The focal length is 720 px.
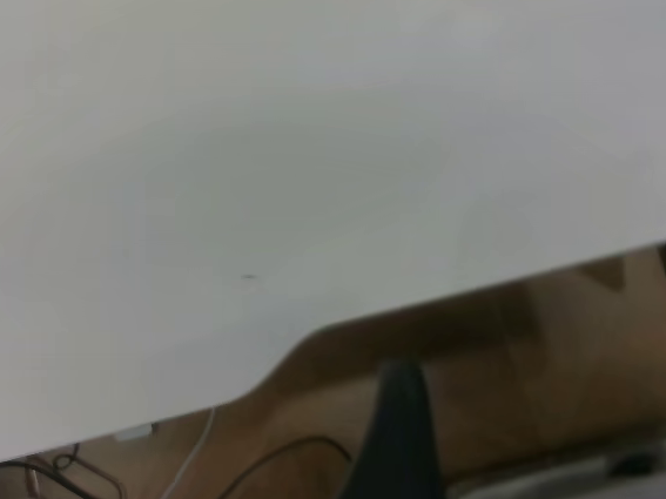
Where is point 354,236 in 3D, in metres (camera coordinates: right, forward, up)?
(0.011, 0.374, 0.007)

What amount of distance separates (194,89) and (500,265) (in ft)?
0.63

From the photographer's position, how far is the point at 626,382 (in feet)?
3.08

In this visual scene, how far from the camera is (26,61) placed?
40.0 cm

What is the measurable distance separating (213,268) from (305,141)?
0.279 ft

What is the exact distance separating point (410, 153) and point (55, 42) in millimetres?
206

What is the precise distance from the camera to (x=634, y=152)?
1.264 ft

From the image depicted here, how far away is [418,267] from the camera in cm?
36.9

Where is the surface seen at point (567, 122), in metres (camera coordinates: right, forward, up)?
(0.127, 0.391, 0.069)

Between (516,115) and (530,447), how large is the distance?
653mm

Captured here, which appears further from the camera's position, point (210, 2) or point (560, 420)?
point (560, 420)

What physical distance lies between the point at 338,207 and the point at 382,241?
29 millimetres

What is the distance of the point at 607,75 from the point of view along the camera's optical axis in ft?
1.30

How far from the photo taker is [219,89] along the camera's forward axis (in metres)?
0.40

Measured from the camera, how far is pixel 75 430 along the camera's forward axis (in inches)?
13.75

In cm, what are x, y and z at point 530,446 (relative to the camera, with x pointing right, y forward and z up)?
(25.4, 93.4, -25.5)

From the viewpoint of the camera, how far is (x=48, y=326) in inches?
14.28

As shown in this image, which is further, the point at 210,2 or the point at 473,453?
the point at 473,453

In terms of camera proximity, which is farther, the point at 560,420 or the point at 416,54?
the point at 560,420

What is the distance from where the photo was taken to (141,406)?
0.35 metres

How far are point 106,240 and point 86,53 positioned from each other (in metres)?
0.11
